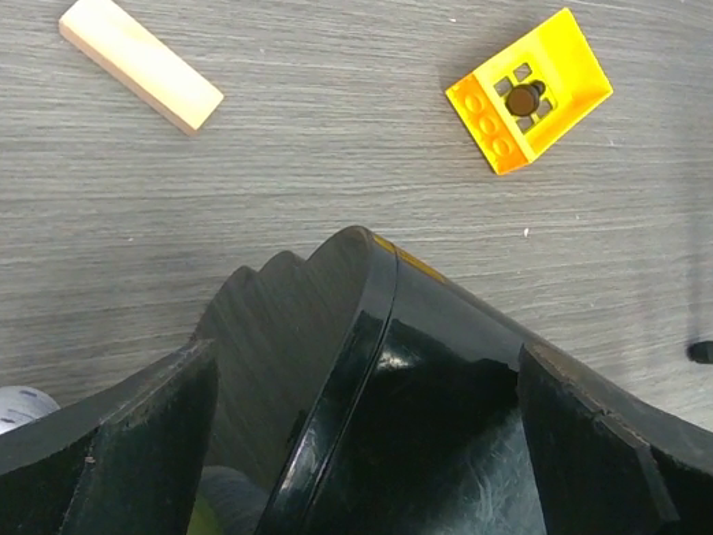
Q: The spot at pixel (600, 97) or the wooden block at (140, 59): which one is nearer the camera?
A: wooden block at (140, 59)
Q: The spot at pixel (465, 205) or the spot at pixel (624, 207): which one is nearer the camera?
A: spot at pixel (465, 205)
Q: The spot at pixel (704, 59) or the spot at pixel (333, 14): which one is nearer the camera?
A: spot at pixel (333, 14)
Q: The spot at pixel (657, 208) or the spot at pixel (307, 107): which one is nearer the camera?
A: spot at pixel (307, 107)
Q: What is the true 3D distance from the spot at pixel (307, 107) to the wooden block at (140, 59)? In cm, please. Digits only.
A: 9.0
